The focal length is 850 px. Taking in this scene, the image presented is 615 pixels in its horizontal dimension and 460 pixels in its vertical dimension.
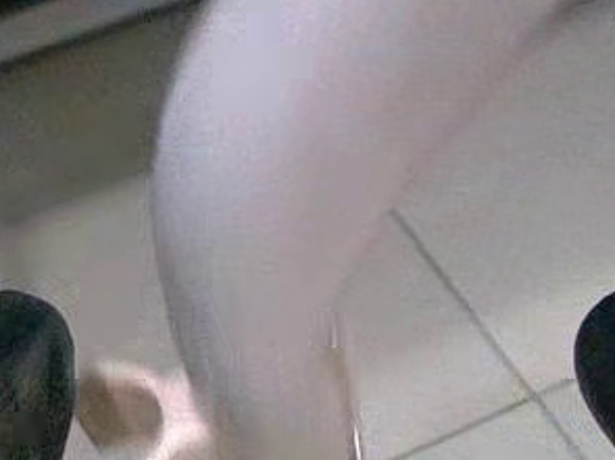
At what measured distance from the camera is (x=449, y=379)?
83.5 cm

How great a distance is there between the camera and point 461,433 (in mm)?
798

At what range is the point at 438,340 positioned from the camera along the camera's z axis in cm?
86.5

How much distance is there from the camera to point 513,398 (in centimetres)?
81.3

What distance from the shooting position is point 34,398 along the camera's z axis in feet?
0.277

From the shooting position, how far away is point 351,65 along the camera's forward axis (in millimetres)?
74

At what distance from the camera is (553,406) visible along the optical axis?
0.802 metres
